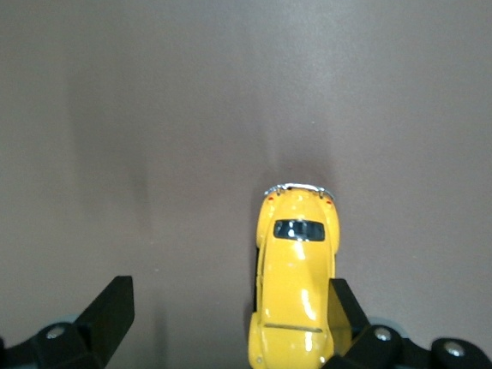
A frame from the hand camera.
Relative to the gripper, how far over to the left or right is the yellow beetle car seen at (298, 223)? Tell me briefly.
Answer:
3.4 cm right, roughly.
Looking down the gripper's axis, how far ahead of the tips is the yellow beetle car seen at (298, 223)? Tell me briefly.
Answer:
It's 1.6 cm.
